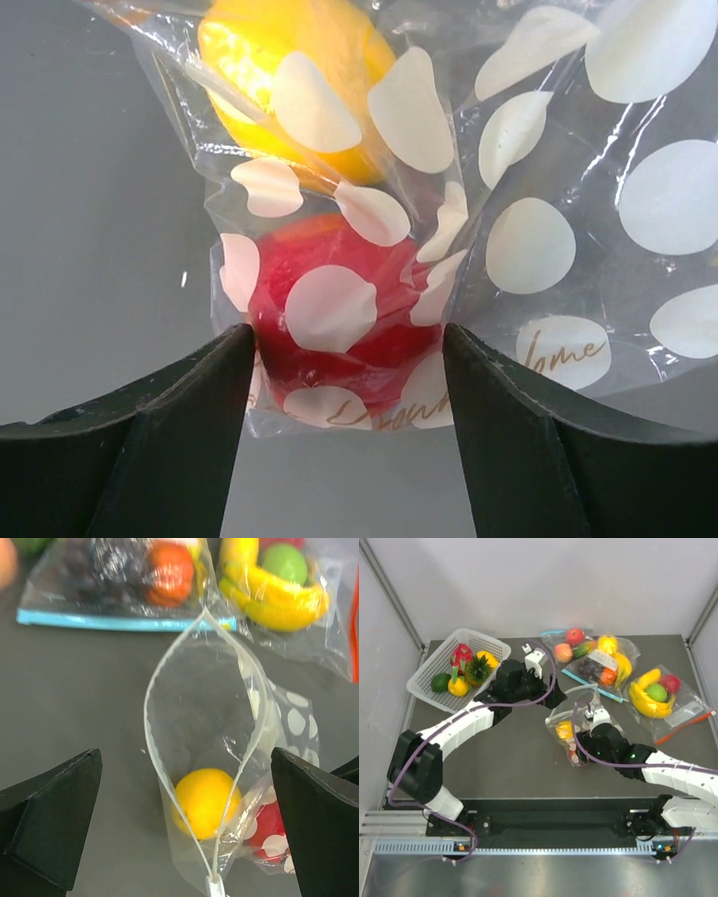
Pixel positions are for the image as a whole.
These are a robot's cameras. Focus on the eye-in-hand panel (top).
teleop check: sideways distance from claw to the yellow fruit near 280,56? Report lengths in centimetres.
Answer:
left: 2.0 cm
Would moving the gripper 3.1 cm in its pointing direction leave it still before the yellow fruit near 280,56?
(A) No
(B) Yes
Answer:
(B) Yes
